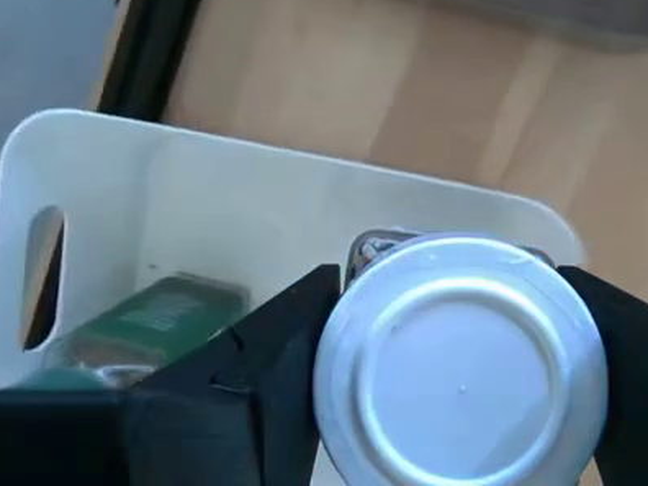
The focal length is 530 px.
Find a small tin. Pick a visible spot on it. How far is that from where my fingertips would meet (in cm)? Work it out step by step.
Where the fingertips would meet: at (444, 289), depth ≈ 11.0 cm
Small tin: at (459, 378), depth ≈ 7.7 cm
Ahead = object depth − fingertip depth = 7.7 − 11.0 = -3.3 cm
Right of the fingertips ≈ -0.1 cm
Down from the fingertips ≈ 0.8 cm
Distance = √(ahead² + right² + down²) = √((-3.3)² + (-0.1)² + 0.8²) = 3.4 cm
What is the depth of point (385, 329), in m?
0.08
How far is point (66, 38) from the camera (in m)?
1.13
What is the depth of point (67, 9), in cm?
111.9
